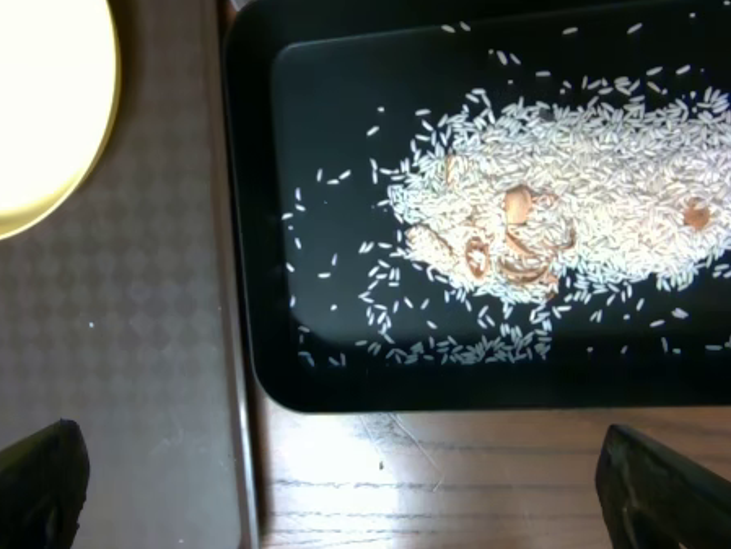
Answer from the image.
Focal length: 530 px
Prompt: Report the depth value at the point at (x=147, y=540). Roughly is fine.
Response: 0.31 m

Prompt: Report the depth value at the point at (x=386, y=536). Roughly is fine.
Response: 0.30 m

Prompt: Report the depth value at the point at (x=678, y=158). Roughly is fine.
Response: 0.25 m

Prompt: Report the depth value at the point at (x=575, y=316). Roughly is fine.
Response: 0.27 m

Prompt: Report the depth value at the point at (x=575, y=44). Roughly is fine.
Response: 0.25 m

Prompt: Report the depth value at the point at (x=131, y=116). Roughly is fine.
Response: 0.27 m

